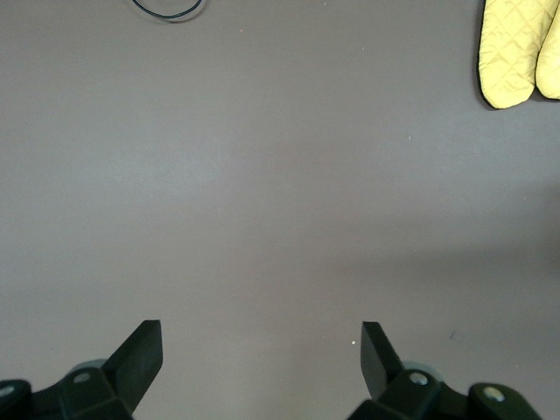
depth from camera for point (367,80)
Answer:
About 60.5 cm
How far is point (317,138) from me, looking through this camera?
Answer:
About 61.3 cm
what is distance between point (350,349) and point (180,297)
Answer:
About 33.6 cm
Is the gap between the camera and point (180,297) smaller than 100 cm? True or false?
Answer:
True
